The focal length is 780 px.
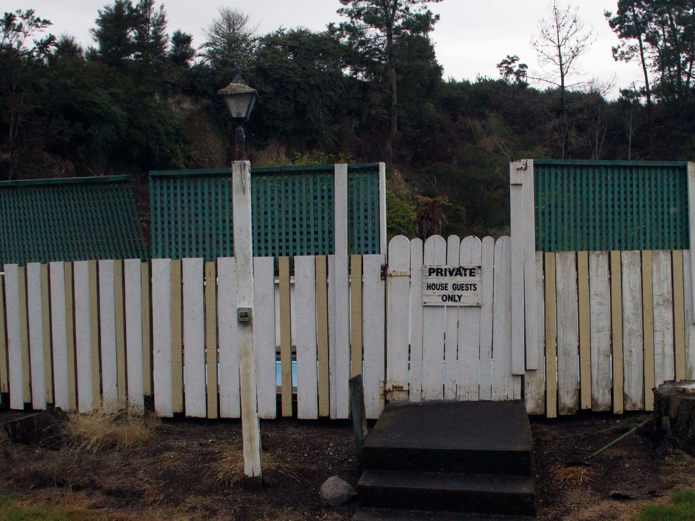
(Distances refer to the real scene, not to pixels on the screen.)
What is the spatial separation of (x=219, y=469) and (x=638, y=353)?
3.78 meters

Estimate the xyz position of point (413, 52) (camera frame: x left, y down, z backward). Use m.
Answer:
(-3.75, -11.66, -43.97)

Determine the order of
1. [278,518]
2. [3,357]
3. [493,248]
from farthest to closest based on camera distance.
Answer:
[3,357] > [493,248] > [278,518]

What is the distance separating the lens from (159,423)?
7326 millimetres

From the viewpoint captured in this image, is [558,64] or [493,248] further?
[558,64]

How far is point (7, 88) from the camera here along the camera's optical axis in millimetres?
34130

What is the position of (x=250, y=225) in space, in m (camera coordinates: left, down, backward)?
(0.76, -0.28, -6.42)

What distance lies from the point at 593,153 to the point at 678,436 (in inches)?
1475

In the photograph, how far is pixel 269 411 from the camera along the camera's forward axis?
7.14m

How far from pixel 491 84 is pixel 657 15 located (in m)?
11.0

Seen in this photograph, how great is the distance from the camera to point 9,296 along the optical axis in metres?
8.23

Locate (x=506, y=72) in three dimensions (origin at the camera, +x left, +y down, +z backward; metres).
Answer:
(-10.09, -11.89, -48.53)

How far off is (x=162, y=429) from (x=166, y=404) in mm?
259

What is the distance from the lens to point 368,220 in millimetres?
7112

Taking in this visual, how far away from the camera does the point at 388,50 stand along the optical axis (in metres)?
44.1

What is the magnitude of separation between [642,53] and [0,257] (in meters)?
44.3

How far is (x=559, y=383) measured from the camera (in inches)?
266

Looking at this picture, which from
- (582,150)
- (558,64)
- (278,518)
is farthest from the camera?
(582,150)

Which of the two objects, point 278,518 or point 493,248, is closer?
point 278,518

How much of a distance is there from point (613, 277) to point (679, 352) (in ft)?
3.03

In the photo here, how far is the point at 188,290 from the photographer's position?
739 centimetres

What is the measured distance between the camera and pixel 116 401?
761 centimetres
